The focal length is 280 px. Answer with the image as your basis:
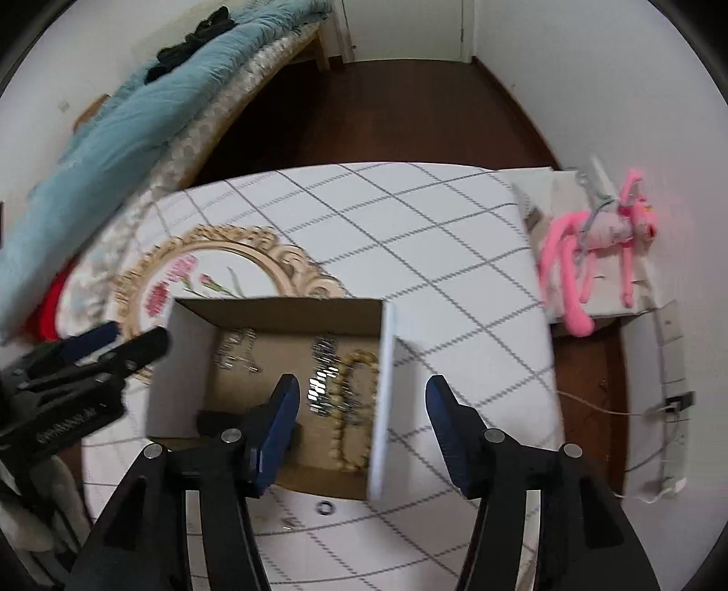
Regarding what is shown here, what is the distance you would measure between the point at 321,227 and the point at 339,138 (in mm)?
976

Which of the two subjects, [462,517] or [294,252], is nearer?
[462,517]

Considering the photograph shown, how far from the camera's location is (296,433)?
207 millimetres

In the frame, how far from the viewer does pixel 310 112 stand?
3.780 feet

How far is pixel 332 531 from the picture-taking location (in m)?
0.173

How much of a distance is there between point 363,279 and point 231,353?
140mm

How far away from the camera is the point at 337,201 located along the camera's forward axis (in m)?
0.295

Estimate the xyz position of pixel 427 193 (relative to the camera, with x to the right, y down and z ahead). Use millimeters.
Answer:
(73, -127, 284)

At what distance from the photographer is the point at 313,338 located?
235 millimetres

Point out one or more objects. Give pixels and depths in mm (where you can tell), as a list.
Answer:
- table (455, 272): 245 mm
- silver link bracelet (325, 368)
- pink plush toy (591, 254): 489 mm
- tan beaded bracelet (352, 409)
- silver chain (239, 349)
- white cardboard box (182, 368): 202 mm

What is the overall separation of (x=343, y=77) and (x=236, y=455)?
6.450 feet

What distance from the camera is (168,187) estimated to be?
425 millimetres

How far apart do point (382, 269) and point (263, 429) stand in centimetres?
19.7

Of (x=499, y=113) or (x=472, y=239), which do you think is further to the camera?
(x=499, y=113)

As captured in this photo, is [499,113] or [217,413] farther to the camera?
[499,113]

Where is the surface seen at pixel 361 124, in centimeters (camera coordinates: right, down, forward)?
(-0.2, -81.7, 105.2)

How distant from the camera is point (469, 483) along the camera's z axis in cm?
6.3

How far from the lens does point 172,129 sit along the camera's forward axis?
0.394 metres
